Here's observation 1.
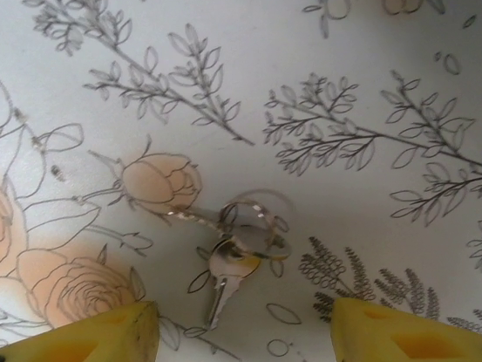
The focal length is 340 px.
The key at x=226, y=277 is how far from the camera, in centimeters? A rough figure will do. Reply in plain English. Somewhere near 9 centimeters.
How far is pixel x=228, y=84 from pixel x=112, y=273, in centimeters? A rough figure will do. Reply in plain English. Somewhere around 6 centimeters.
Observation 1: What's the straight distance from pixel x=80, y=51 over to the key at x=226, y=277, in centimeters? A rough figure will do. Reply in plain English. roughly 7 centimeters
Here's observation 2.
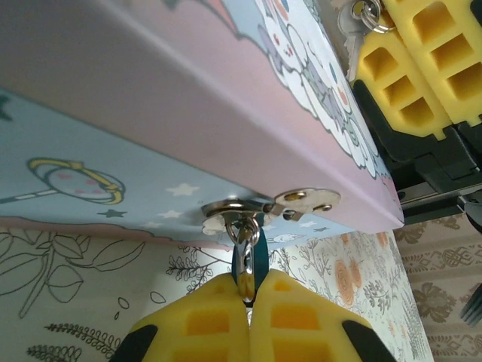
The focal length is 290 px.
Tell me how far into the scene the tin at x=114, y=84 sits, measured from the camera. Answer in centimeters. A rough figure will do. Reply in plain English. I'd estimate 3 centimeters.
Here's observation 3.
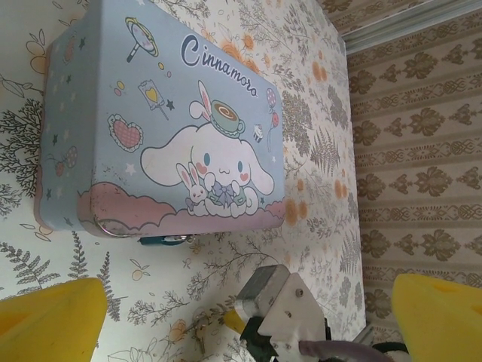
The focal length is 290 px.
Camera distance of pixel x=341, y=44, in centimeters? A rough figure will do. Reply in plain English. Around 74 centimeters.
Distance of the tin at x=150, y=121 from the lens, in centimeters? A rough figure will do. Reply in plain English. Roughly 16 centimeters.
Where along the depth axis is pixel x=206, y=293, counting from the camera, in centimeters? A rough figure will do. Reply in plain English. That's 28 centimeters.
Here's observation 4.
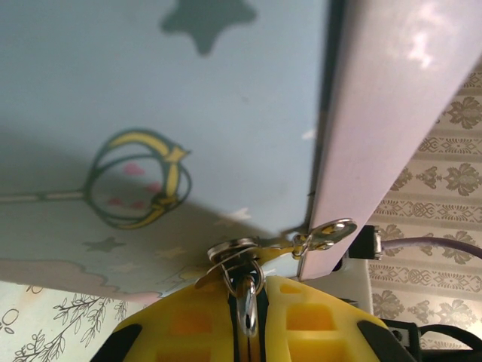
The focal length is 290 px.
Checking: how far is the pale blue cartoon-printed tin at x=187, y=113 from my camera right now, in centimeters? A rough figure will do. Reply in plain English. Its depth is about 4 centimeters.
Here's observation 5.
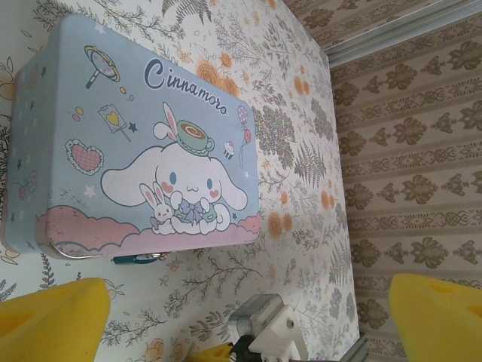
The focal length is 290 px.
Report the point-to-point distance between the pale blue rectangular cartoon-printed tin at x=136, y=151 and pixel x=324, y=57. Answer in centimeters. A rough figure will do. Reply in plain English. Looks like 72 centimeters.
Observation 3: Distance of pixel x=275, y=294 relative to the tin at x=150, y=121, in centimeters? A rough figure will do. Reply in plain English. About 13 centimeters.
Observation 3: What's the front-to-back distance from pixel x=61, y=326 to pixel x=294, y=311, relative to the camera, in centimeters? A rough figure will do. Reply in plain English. Just about 11 centimeters.
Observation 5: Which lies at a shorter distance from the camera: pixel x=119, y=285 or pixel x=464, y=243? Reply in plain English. The nearer one is pixel x=119, y=285.
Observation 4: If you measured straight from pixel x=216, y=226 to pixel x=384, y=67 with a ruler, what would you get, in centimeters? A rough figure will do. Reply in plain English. Somewhere around 4 centimeters.
